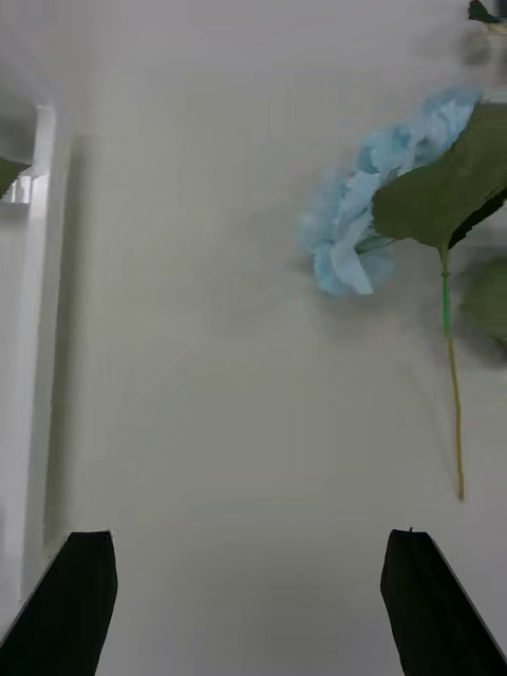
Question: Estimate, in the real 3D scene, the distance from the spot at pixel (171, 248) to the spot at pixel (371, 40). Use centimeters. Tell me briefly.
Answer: Around 23.9 cm, point to point.

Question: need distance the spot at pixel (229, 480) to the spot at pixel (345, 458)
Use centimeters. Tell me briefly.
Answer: It's about 8.9 cm.

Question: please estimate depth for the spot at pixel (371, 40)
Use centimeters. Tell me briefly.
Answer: Somewhere near 33.6 cm.

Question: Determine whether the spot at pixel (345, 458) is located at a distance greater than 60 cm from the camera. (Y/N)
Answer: N

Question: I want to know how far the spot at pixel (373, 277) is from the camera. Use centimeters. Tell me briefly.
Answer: That's 32.3 cm.

